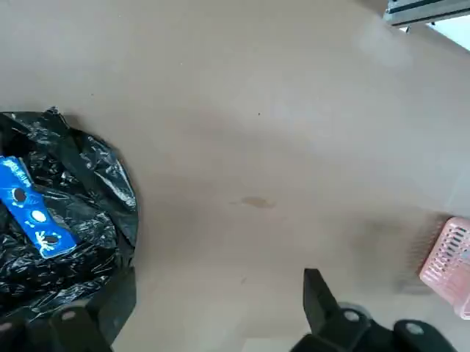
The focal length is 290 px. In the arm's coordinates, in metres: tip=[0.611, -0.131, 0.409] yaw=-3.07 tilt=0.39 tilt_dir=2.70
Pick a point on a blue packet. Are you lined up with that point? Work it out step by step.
Blue packet: at (51, 238)
Where the gripper would land: (159, 143)
Gap right in the image ≈ -0.187 m
Gap up in the image ≈ -0.133 m
Image right, in the arm's axes = (cos(yaw), sin(yaw)) = (cos(-3.07), sin(-3.07)) = (-0.997, -0.072)
Image up, in the arm's axes = (-sin(yaw), cos(yaw)) = (0.072, -0.997)
Move = gap right × image right + gap up × image up = -0.187 × (-0.997, -0.072) + (-0.133) × (0.072, -0.997) = (0.177, 0.146) m
New position = tip + move = (0.611, -0.131) + (0.177, 0.146) = (0.788, 0.015) m
Distance to move = √(0.177² + 0.146²) = 0.229 m
Lined up (within 0.02 m)? 0.229 ≥ 0.02, so no
